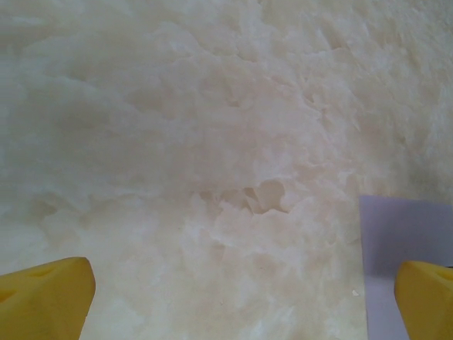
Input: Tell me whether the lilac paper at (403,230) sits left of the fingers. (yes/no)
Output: No
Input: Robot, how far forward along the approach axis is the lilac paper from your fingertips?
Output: About 199mm
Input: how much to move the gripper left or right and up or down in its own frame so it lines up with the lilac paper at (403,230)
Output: Right: 177mm, then down: 140mm
